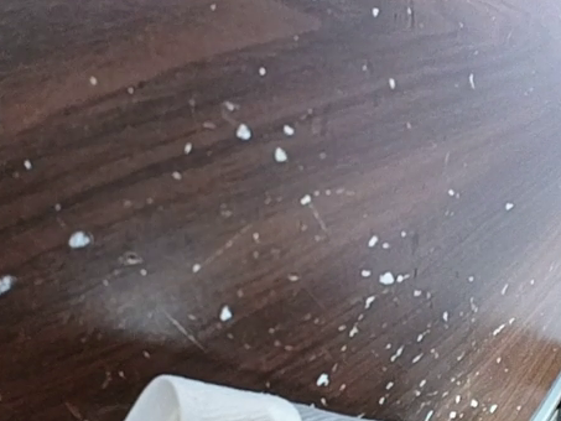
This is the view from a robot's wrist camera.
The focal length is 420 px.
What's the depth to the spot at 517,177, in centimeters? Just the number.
20.1
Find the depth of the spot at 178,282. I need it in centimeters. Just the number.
9.2
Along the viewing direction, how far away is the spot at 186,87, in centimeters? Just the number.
9.2
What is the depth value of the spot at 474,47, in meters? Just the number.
0.175
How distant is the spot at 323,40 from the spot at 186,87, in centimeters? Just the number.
4.8
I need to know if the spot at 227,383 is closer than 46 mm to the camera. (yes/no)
no
